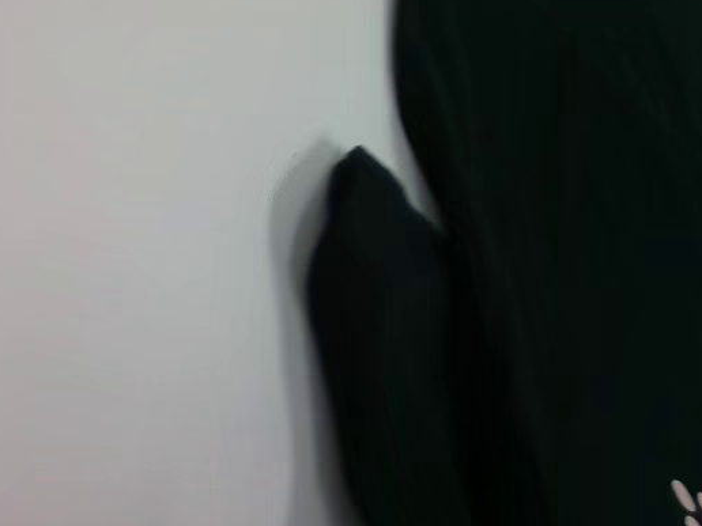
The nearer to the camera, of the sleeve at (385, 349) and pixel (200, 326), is pixel (200, 326).
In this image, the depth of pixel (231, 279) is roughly 20.7 cm.
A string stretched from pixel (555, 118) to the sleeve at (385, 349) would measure 18.4 cm.
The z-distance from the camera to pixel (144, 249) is 19.1 cm.
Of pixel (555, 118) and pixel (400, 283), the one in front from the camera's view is pixel (400, 283).
